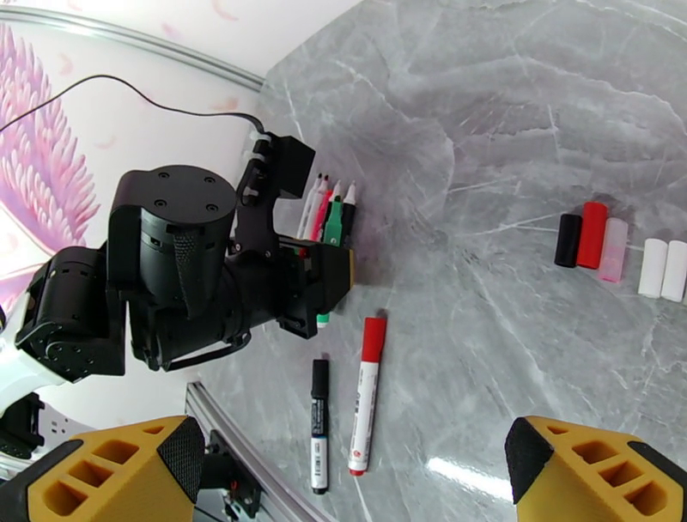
> Which item is closer to the fingertips of the robot's gripper, the red-capped pen seen at (x=367, y=395) or the pale pink cap seen at (x=613, y=250)?
The pale pink cap
> Imagine someone sliding the black-capped pen seen at (x=319, y=425) over to the red cap seen at (x=592, y=234). Right or left, in the image?
Right
> which direction does the black-capped pen seen at (x=319, y=425) need to be dragged to reach the black cap seen at (x=568, y=240), right or left?
Right
